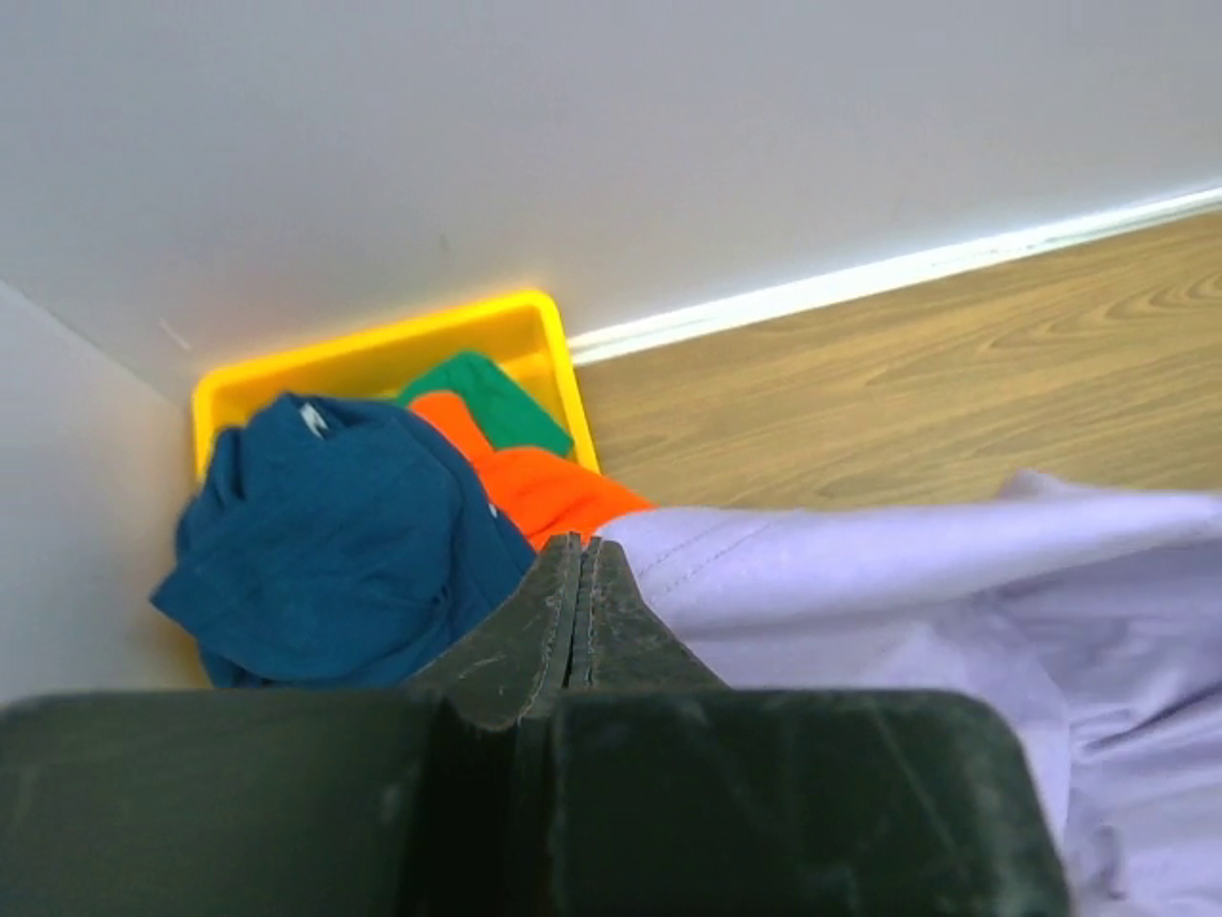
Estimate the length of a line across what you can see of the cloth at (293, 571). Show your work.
Actual size ~ 14.9 cm
Edge pixels: (199, 643), (452, 450)
Apparent size = sqrt((452 - 199)**2 + (643 - 450)**2) = 318 px
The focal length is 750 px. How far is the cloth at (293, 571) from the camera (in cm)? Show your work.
Distance from the camera = focal length * actual size / apparent size = 750 * 14.9 / 318 = 35.1 cm
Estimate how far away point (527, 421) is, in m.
0.438
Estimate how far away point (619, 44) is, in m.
0.344
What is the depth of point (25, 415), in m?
0.371
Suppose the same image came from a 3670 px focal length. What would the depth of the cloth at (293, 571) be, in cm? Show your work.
Distance from the camera = focal length * actual size / apparent size = 3670 * 14.9 / 318 = 172.0 cm
